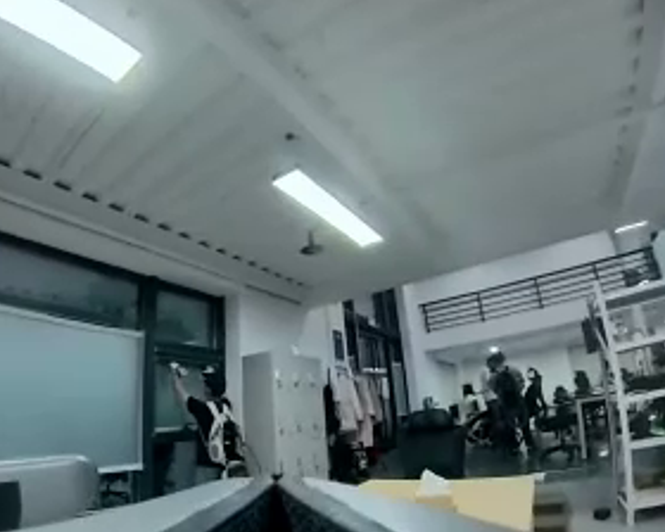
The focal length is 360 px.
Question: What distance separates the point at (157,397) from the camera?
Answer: 2.79 m

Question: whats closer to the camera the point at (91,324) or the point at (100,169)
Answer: the point at (100,169)

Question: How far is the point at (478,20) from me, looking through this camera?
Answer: 1.53 m

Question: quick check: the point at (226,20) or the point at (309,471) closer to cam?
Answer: the point at (226,20)

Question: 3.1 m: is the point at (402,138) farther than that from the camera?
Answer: nope

